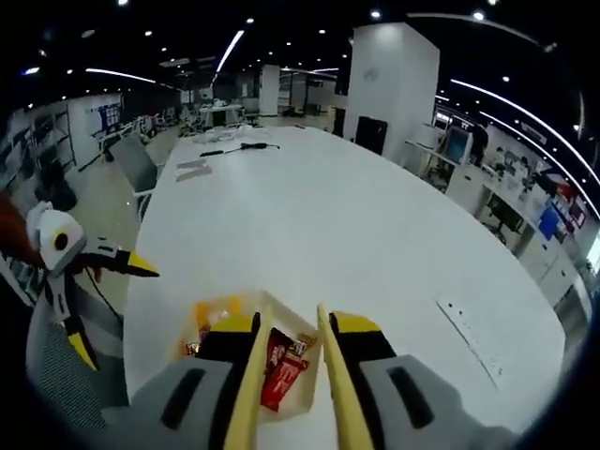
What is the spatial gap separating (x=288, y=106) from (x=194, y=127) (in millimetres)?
3090

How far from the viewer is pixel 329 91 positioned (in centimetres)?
528.6

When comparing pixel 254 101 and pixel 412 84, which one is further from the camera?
pixel 254 101

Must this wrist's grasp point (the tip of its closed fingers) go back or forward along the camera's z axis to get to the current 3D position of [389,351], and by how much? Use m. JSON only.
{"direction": "back", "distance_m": 0.066}

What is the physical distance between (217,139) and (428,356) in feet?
4.512

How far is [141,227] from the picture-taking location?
415mm

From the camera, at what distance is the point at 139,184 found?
96.3 cm

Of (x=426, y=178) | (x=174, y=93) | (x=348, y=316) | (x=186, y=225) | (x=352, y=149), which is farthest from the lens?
(x=174, y=93)

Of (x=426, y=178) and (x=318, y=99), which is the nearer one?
(x=426, y=178)

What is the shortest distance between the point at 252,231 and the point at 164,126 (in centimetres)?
665.5

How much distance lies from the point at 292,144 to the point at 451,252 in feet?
3.180

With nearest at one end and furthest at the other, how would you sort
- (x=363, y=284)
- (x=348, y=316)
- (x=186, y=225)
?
(x=348, y=316) < (x=363, y=284) < (x=186, y=225)

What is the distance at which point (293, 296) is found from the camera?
32.0 cm

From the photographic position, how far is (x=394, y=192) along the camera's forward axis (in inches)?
27.03

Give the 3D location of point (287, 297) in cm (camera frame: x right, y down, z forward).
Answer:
(-1.6, 11.8, 31.8)

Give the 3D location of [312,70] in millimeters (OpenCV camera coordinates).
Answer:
(515, -5165, 5006)

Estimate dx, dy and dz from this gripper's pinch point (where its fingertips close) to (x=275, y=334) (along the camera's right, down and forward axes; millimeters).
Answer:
(-40, 87, 108)

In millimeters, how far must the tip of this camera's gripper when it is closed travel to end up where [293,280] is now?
224

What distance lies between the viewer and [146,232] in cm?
40.4

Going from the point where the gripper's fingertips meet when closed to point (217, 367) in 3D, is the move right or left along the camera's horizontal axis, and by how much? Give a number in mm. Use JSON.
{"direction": "left", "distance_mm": 40}

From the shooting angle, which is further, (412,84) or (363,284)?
(412,84)

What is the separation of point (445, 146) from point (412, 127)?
0.791m

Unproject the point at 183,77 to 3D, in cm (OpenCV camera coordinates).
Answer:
(-360.1, -475.3, 410.7)

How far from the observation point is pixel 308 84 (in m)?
5.310

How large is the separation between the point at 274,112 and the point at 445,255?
259.82 inches

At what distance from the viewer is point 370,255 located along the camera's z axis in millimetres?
413

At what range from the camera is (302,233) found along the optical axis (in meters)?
0.454
